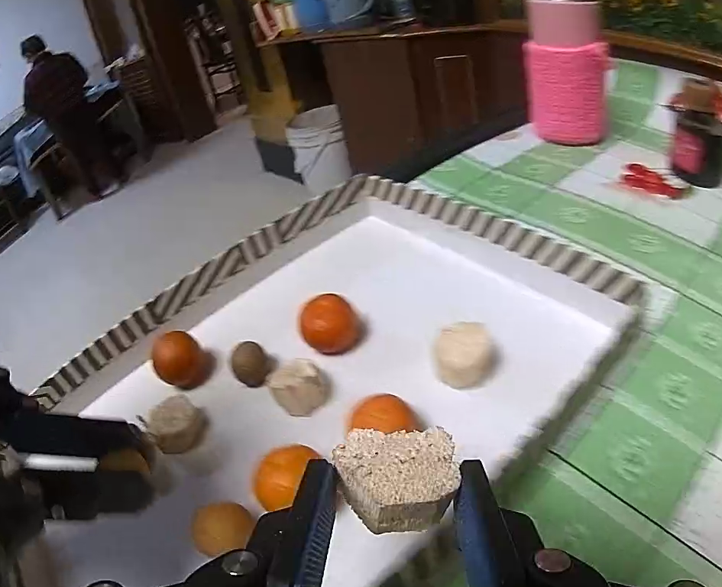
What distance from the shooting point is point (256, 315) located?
0.297m

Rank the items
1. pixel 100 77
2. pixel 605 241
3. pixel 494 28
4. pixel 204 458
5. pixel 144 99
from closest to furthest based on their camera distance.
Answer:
pixel 204 458 → pixel 605 241 → pixel 494 28 → pixel 144 99 → pixel 100 77

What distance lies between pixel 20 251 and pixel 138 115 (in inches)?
59.02

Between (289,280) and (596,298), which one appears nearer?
(596,298)

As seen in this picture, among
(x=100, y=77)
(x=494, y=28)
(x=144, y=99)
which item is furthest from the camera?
(x=100, y=77)

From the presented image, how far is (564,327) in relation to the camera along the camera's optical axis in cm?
23.3

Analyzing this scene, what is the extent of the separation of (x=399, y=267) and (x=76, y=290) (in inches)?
88.71

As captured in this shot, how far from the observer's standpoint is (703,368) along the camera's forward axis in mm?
194

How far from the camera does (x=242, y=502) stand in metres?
0.195

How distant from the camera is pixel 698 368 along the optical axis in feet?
0.639

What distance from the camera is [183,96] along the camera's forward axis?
10.853 ft

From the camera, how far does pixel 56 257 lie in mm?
2460

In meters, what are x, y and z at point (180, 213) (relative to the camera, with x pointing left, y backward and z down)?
(0.964, -2.371, -0.445)

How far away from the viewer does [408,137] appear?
4.961 feet

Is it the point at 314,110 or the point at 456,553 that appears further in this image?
the point at 314,110

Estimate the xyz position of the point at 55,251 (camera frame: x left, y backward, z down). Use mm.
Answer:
(1939, -2527, -323)

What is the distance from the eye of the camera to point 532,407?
201 millimetres

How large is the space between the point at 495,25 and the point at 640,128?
963 mm

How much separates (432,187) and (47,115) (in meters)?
3.355

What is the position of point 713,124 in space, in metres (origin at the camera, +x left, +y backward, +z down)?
(-0.293, -0.299, -0.156)

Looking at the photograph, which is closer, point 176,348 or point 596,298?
point 596,298

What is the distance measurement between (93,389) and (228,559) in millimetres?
241

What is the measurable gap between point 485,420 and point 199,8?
16.000ft
